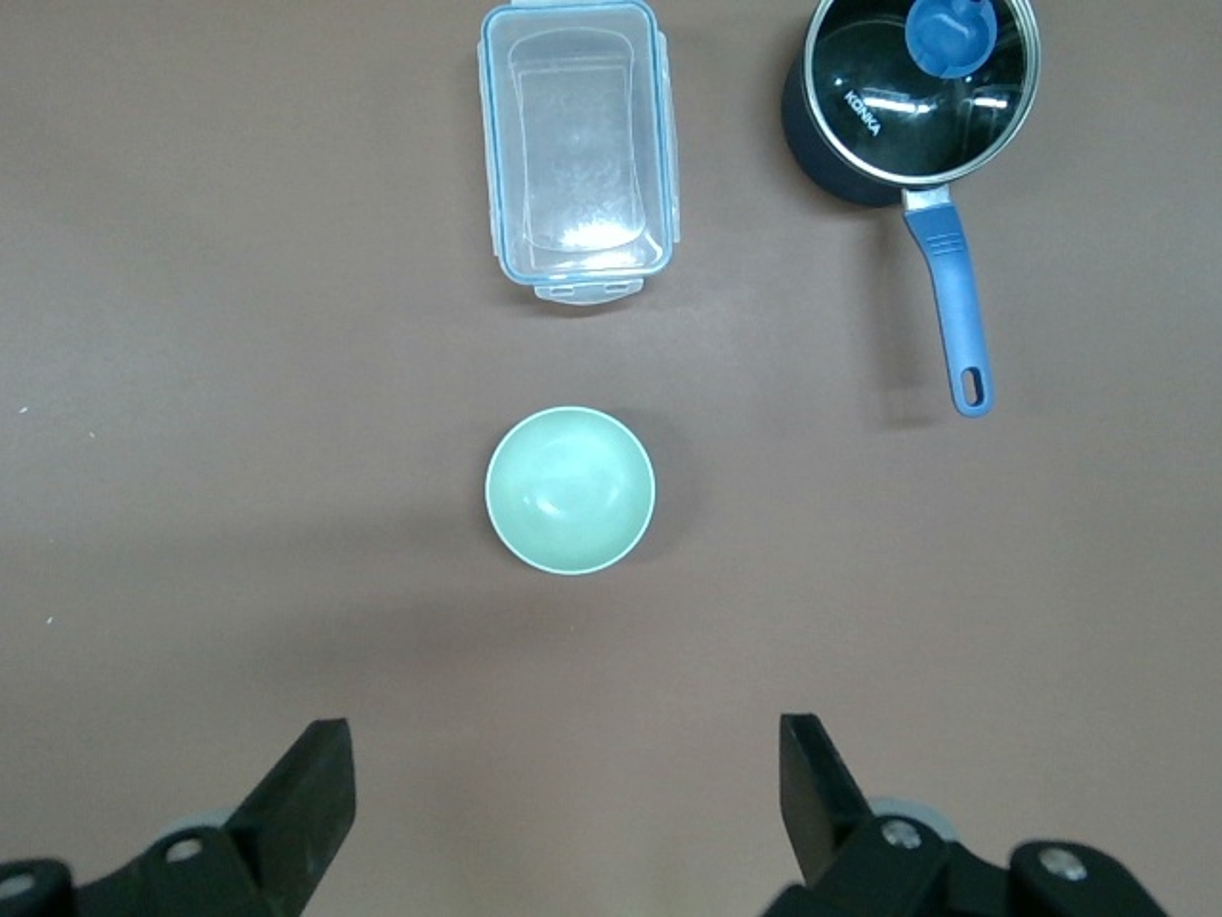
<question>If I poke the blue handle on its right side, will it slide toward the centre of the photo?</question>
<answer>yes</answer>
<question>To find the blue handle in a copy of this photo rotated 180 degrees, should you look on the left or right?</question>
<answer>left</answer>
